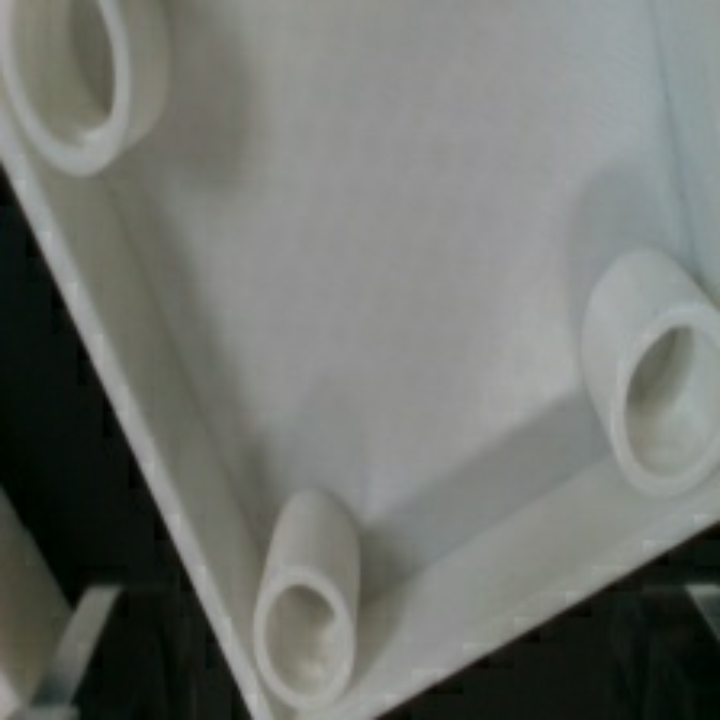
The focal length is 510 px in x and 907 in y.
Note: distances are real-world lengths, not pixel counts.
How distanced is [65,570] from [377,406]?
129 mm

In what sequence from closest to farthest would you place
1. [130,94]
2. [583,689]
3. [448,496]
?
[130,94]
[448,496]
[583,689]

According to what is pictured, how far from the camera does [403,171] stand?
147mm

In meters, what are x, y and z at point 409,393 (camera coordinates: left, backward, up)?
(-0.014, -0.163, -0.007)

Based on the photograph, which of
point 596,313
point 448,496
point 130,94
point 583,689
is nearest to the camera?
point 130,94

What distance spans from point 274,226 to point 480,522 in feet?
0.29

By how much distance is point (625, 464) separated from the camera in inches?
5.31

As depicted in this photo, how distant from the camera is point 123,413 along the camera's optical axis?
14.2cm

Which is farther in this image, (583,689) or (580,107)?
(583,689)

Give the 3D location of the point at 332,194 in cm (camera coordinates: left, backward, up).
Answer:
(1.0, -14.9, 2.7)

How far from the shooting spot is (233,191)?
0.15 meters

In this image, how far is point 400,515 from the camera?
0.571 feet

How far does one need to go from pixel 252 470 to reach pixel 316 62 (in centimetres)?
8.0

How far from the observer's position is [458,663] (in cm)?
15.3

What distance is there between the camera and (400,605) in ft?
0.57

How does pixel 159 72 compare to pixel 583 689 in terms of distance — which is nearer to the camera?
pixel 159 72

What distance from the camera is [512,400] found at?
16.1 centimetres

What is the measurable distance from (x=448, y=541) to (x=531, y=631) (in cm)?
4.1

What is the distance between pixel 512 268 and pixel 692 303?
1.78 inches

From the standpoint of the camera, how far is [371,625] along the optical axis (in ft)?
0.58

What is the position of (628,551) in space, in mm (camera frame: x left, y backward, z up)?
(-73, -141, -31)

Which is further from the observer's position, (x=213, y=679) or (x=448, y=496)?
(x=213, y=679)
